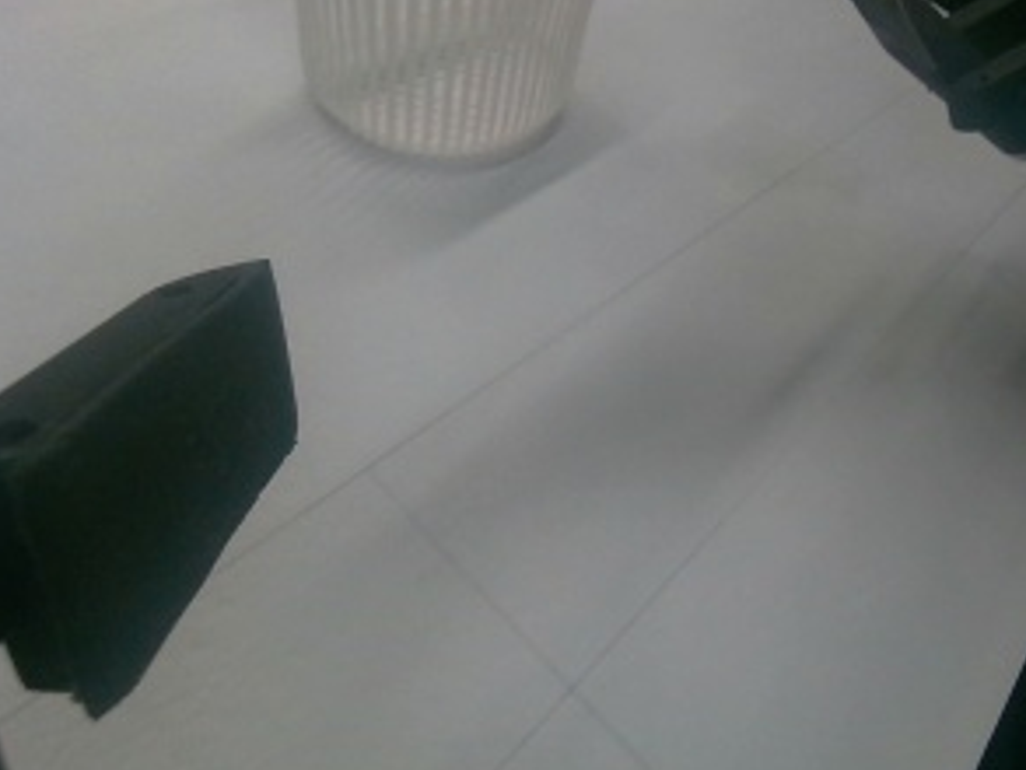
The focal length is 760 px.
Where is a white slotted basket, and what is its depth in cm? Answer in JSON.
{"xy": [442, 15], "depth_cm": 26.7}
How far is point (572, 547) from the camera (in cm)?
24.4
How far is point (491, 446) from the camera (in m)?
0.26
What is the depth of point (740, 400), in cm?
29.8
